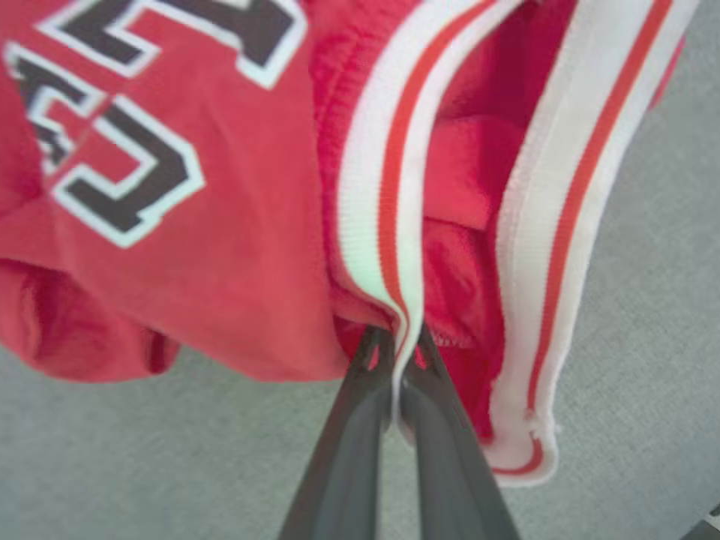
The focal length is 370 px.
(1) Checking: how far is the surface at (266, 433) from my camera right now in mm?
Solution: 164
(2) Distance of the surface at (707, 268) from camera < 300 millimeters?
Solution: Yes
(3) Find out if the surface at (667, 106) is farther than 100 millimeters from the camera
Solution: Yes
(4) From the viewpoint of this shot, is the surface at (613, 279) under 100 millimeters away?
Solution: No
